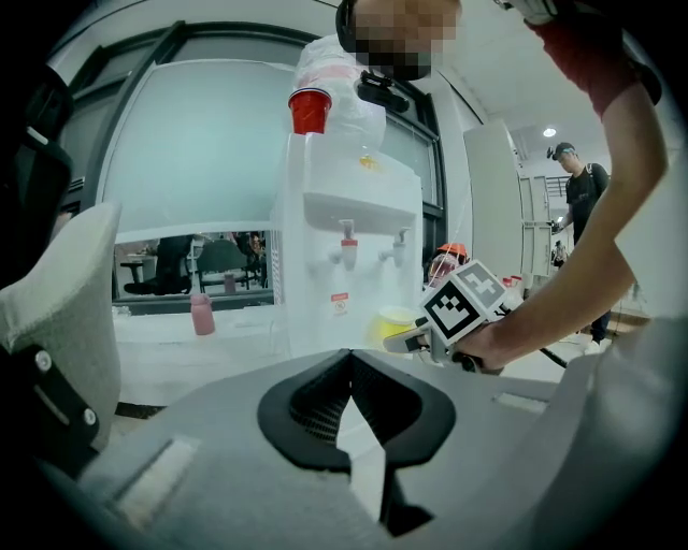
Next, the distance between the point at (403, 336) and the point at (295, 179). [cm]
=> About 28.4 cm.
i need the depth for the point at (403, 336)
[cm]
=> About 24.0 cm from the camera.
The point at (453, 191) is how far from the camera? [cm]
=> 127.1 cm, roughly.
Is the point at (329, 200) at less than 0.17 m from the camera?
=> No
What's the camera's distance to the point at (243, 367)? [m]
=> Its depth is about 0.351 m.
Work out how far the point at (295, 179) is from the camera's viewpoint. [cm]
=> 19.8 cm from the camera.
